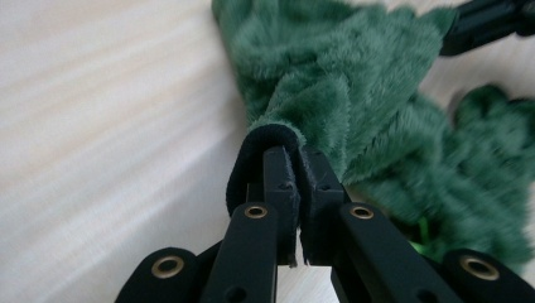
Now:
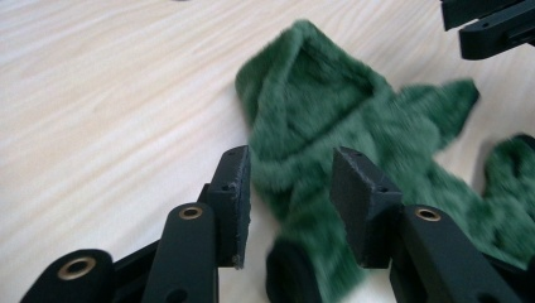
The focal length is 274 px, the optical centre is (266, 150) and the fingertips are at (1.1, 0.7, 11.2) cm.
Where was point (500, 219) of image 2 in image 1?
[467, 150]
